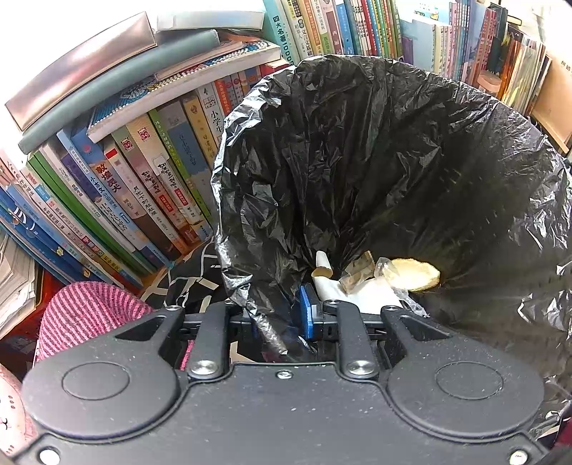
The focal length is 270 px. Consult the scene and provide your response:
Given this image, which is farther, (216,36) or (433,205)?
(433,205)

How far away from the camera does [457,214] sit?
0.827ft

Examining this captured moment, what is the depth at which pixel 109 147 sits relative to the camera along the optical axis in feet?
0.695

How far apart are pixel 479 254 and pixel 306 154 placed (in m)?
0.207

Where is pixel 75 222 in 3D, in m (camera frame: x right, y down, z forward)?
(-0.229, -0.004, 0.225)

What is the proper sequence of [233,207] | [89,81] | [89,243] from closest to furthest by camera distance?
[233,207], [89,81], [89,243]

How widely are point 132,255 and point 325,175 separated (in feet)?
0.889

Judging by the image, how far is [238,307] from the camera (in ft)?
0.309

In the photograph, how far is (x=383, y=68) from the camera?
0.661ft

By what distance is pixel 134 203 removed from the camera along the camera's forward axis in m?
0.273

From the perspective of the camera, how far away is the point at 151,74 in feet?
0.604

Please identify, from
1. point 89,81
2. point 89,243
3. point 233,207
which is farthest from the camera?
point 89,243

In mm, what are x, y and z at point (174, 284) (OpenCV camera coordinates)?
(-149, 79, 333)

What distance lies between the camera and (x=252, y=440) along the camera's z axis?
35 mm

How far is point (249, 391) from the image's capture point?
4.9 cm

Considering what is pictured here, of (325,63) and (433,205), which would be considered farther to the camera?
(433,205)

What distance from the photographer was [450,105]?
0.663 feet

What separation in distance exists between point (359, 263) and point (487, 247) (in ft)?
0.478

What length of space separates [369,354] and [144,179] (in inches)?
11.15

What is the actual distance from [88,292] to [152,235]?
169mm

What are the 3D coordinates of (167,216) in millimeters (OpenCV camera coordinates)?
(-150, -13, 321)

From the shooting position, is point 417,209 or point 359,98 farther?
point 417,209

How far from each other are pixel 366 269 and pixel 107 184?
29.6 cm
